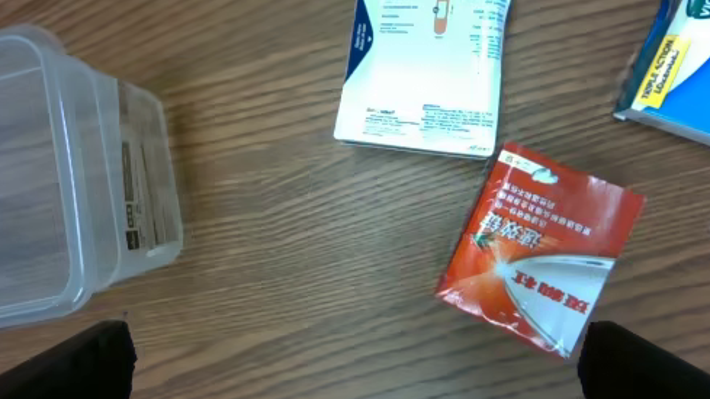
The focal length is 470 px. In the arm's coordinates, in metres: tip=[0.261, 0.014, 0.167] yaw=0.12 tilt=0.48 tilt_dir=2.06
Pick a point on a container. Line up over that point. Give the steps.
Container: at (37, 208)
Spot straight below the gripper: (409, 241)
Error right in the picture ≈ -0.259 m
Error up in the picture ≈ 0.014 m
Picture right, in the arm's axes = (cos(yaw), sin(yaw)) = (cos(0.12), sin(0.12)) = (0.993, 0.120)
Picture up, in the arm's axes = (-sin(yaw), cos(yaw)) = (-0.120, 0.993)
Move = error right × picture right + error up × picture up = -0.259 × (0.993, 0.120) + 0.014 × (-0.120, 0.993) = (-0.259, -0.017) m
Target = tip + move = (0.261, 0.014) + (-0.259, -0.017) = (0.002, -0.003) m
Length of the move = √((-0.259)² + (-0.017)²) = 0.260 m
Already lined up (within 0.02 m)? 0.260 ≥ 0.02, so no
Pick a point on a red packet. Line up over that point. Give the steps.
Red packet: at (552, 219)
Spot straight below the gripper: (409, 241)
Error right in the picture ≈ 0.071 m
Error up in the picture ≈ 0.017 m
Picture right, in the arm's axes = (cos(yaw), sin(yaw)) = (cos(0.12), sin(0.12)) = (0.993, 0.120)
Picture up, in the arm's axes = (-sin(yaw), cos(yaw)) = (-0.120, 0.993)
Move = error right × picture right + error up × picture up = 0.071 × (0.993, 0.120) + 0.017 × (-0.120, 0.993) = (0.068, 0.025) m
Target = tip + move = (0.261, 0.014) + (0.068, 0.025) = (0.329, 0.039) m
Length of the move = √(0.068² + 0.025²) = 0.072 m
Already lined up (within 0.02 m)? 0.072 ≥ 0.02, so no
